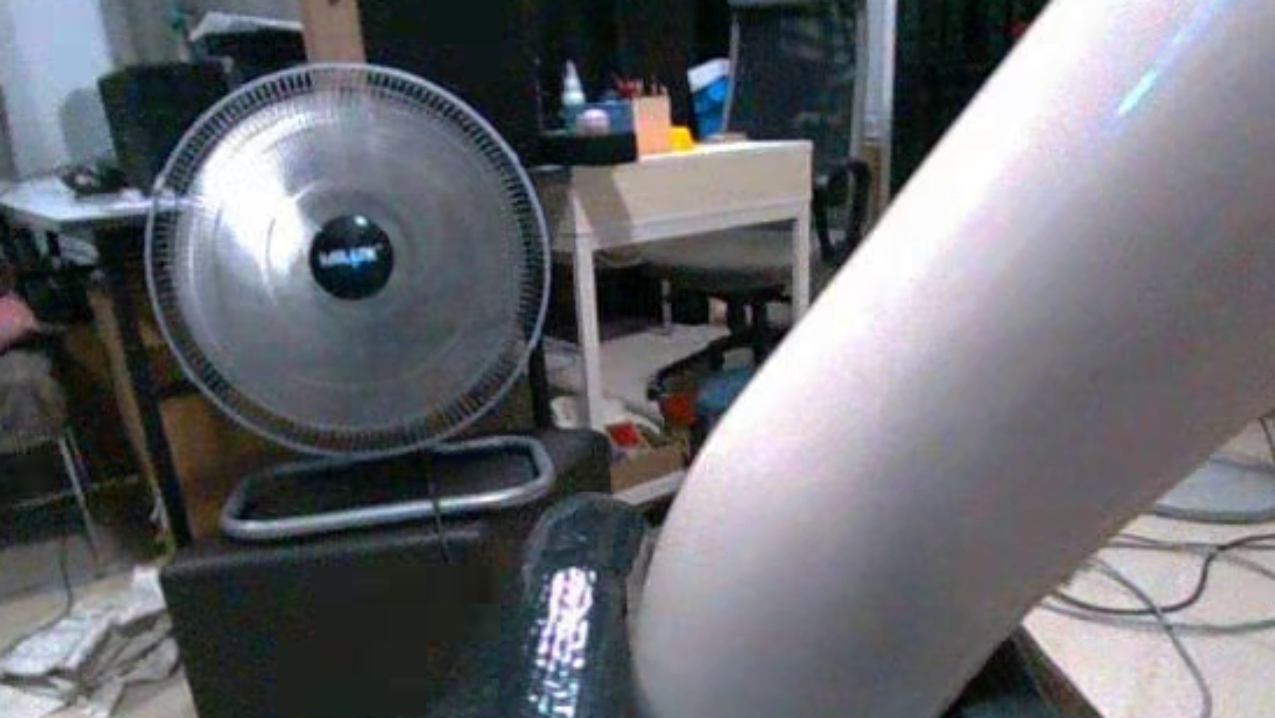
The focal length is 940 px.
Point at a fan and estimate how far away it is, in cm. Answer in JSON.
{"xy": [348, 231], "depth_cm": 99.2}
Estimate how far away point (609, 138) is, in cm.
125.3
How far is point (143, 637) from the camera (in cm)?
123.2
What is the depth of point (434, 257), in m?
1.022
